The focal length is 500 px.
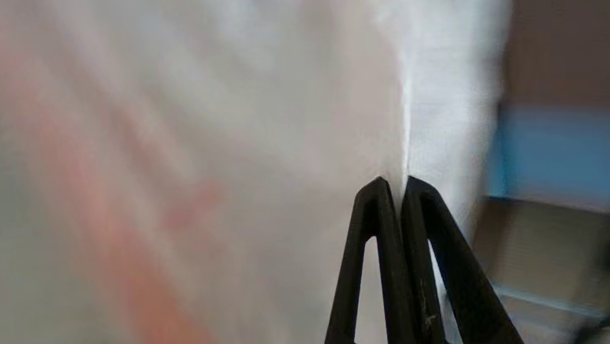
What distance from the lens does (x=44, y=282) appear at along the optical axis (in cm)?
46.9

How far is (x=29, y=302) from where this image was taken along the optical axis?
45.9 centimetres

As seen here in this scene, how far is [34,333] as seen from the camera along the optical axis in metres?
0.464

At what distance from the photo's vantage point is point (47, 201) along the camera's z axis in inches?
18.28

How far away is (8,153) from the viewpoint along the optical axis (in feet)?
1.433

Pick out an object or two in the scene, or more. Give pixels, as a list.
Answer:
- film (170, 125)
